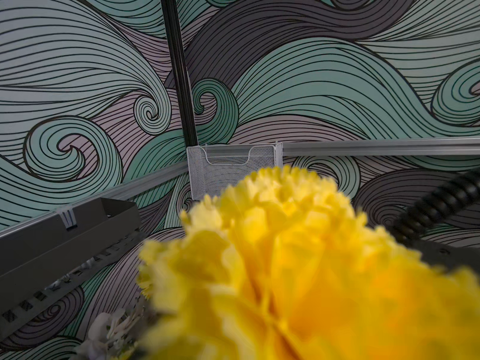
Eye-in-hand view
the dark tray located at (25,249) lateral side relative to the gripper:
left
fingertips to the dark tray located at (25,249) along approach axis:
17cm
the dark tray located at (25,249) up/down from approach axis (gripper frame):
down: 13cm
